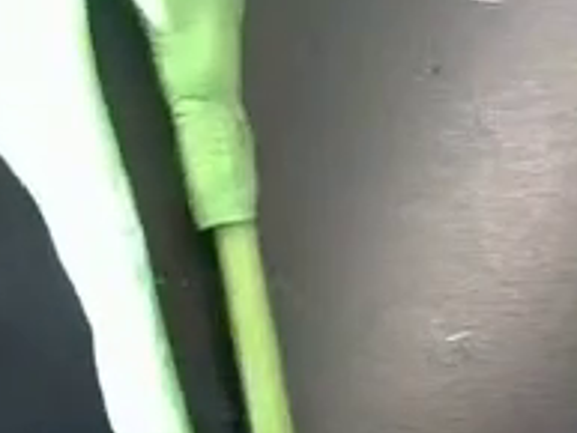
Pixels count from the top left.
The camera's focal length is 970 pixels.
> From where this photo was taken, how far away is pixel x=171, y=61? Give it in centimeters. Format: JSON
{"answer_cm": 9.8}
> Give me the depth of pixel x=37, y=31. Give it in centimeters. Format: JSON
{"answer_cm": 9.4}
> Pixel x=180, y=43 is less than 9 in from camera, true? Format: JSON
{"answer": true}
